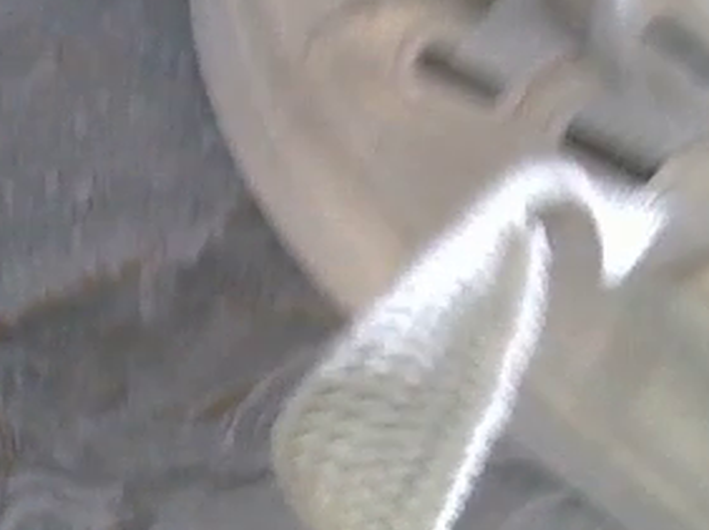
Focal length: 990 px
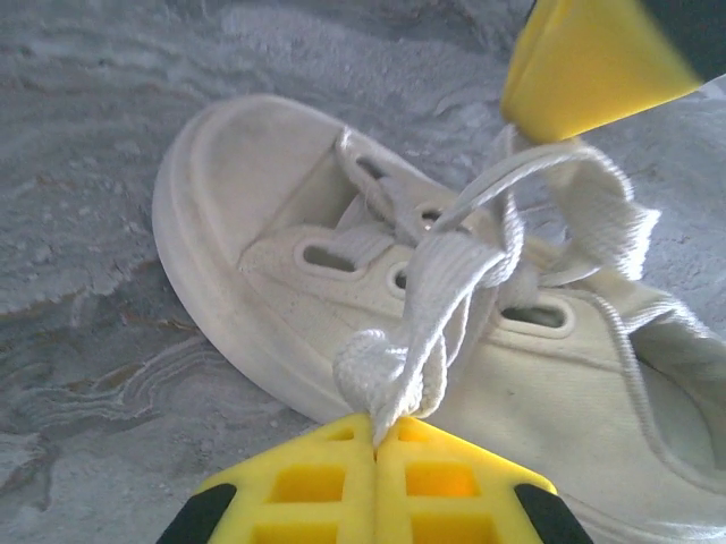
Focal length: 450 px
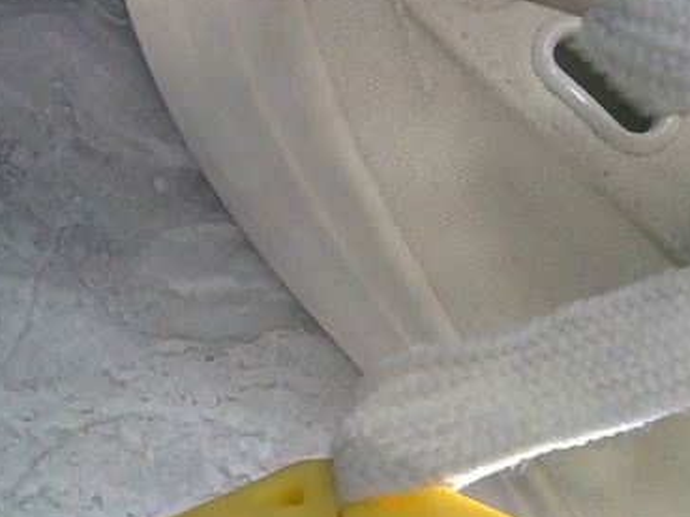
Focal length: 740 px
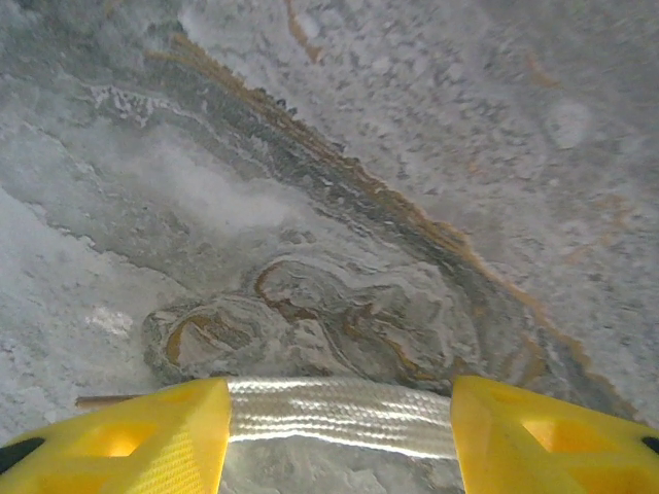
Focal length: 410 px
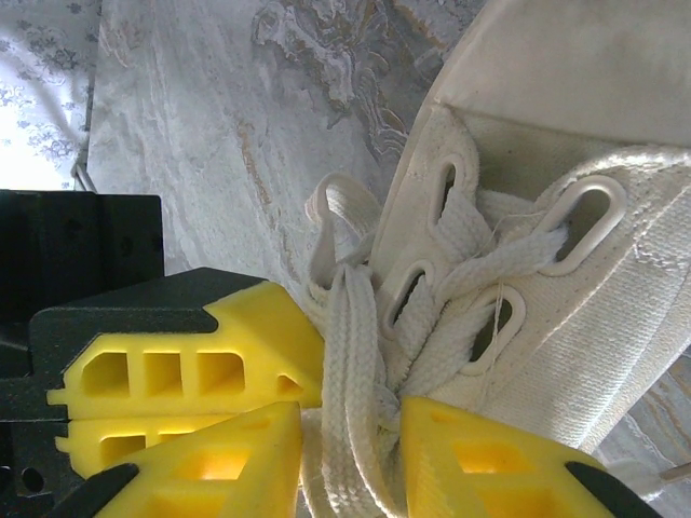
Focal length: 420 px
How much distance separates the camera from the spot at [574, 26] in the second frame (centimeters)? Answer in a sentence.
The spot at [574, 26] in the second frame lies at roughly 10.0 cm from the camera.

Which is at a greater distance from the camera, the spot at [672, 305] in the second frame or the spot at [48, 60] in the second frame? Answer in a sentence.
For the spot at [672, 305] in the second frame versus the spot at [48, 60] in the second frame, the deeper object is the spot at [48, 60] in the second frame.

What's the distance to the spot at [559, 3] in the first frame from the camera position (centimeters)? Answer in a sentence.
The depth of the spot at [559, 3] in the first frame is 17.4 cm.

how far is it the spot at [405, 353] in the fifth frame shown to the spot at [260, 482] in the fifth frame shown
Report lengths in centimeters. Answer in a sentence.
The 3D distance between the spot at [405, 353] in the fifth frame shown and the spot at [260, 482] in the fifth frame shown comes to 5.5 cm.

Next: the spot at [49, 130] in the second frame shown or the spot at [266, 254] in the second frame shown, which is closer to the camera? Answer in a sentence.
Weighing the spot at [49, 130] in the second frame shown against the spot at [266, 254] in the second frame shown for camera distance, the nearer is the spot at [266, 254] in the second frame shown.

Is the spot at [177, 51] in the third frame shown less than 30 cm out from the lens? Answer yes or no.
yes

